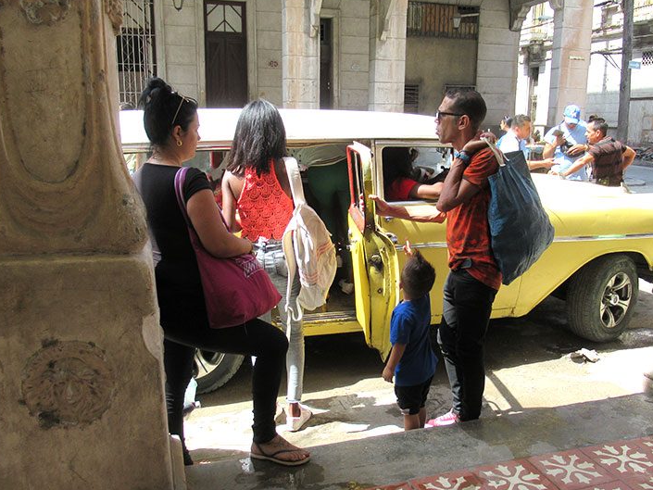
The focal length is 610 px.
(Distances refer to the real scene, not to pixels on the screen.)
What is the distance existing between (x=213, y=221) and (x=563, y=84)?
12283mm

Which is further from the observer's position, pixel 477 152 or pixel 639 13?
pixel 639 13

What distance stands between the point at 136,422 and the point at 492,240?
1.73m

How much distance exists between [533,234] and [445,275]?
1676mm

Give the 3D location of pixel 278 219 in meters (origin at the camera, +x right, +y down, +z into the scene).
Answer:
(-0.28, -0.15, 3.62)

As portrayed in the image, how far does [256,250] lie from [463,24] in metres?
13.6

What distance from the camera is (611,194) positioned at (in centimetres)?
543

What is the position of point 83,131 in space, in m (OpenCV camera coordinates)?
(-0.70, -0.33, 1.81)

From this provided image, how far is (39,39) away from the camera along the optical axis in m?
1.73

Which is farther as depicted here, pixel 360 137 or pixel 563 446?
pixel 360 137

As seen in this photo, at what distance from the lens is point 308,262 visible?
3.47m

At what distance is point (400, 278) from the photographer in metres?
3.38

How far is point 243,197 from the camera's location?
3503mm

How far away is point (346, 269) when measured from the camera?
4680mm

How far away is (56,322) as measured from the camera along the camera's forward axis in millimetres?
1838

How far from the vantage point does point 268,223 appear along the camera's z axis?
3.62 m

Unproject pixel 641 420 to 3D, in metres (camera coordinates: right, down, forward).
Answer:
(1.55, 0.86, 2.93)

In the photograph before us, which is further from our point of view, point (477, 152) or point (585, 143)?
point (585, 143)

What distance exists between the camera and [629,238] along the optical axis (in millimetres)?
5037

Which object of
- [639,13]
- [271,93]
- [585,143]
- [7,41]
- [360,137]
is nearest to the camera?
[7,41]

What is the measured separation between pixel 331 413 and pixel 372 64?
9.11m

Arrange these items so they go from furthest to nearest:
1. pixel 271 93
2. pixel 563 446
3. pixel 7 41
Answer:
1. pixel 271 93
2. pixel 563 446
3. pixel 7 41

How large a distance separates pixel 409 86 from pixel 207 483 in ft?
46.9
